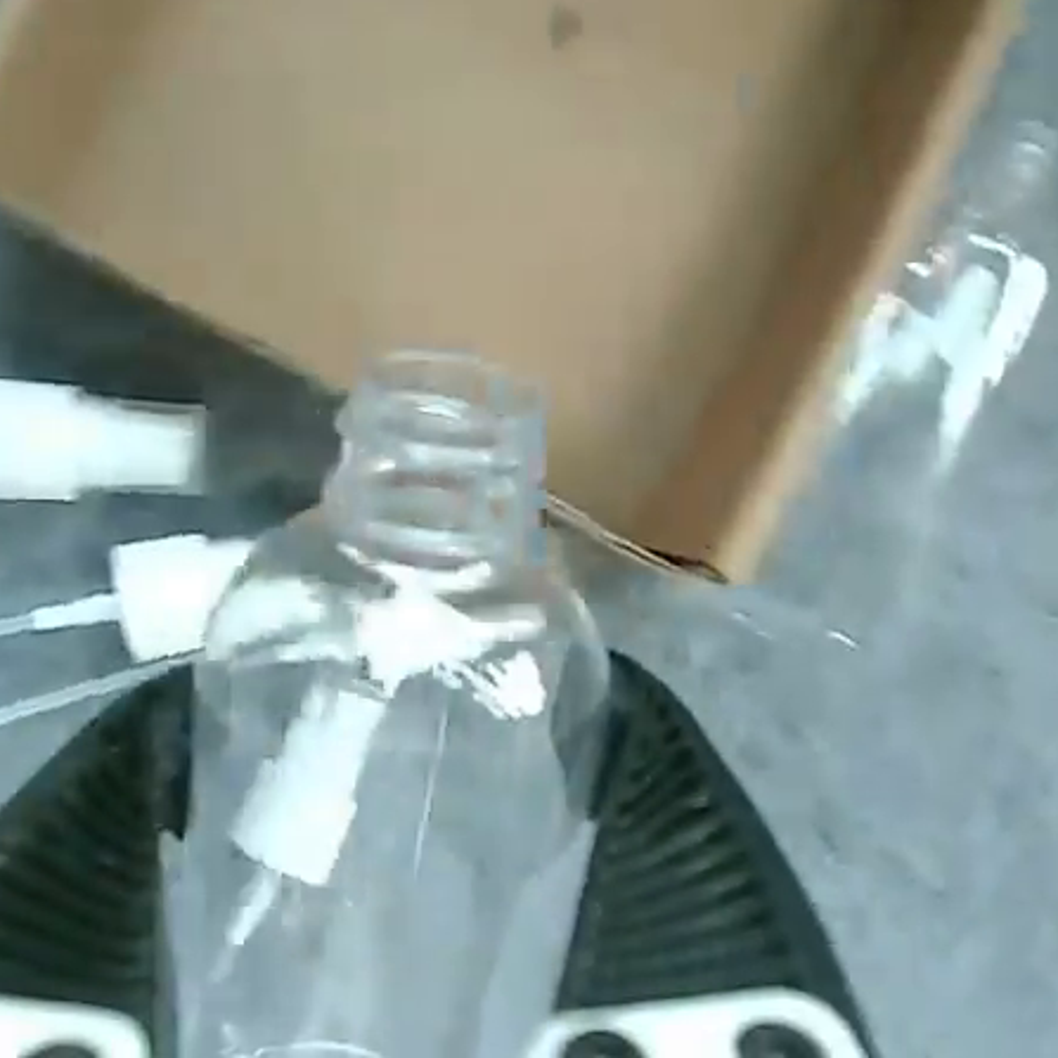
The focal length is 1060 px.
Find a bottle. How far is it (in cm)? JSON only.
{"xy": [403, 666], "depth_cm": 11.2}
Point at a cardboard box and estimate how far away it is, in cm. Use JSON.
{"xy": [623, 159], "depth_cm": 22.5}
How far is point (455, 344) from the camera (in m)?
0.221
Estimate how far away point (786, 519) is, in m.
0.227
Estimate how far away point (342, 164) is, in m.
0.220
